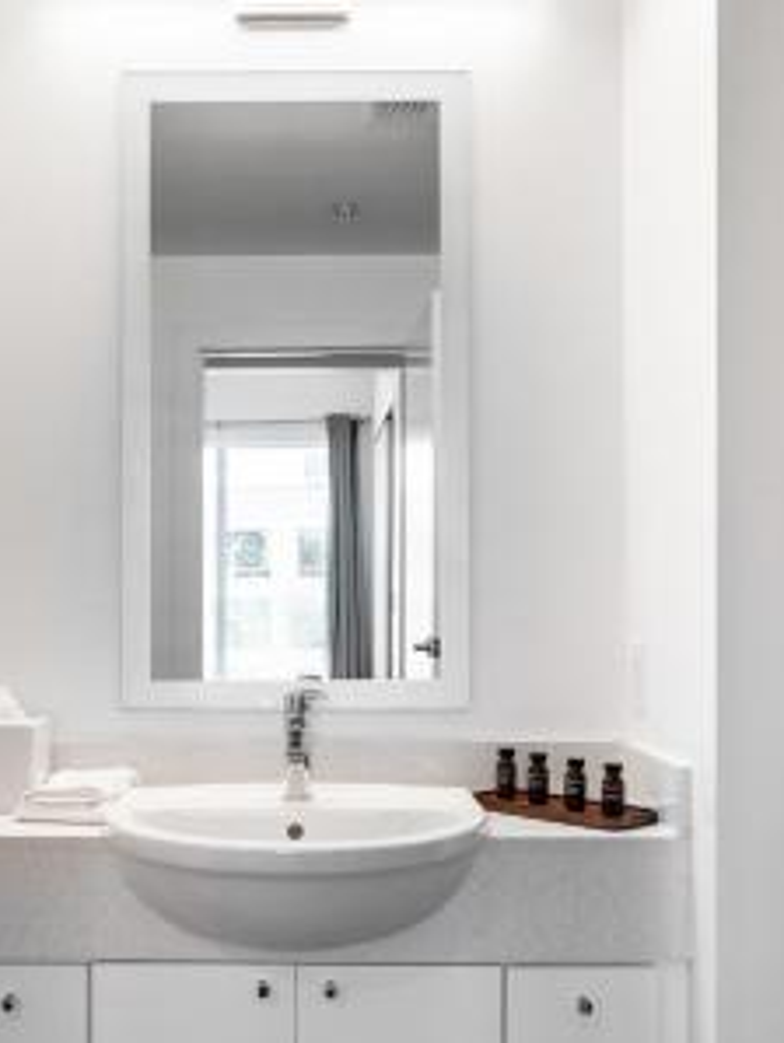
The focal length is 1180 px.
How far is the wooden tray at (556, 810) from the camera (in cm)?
195.8
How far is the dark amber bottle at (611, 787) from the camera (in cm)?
197.3
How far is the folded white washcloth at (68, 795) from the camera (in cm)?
194.8
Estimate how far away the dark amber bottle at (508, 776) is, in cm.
209.0
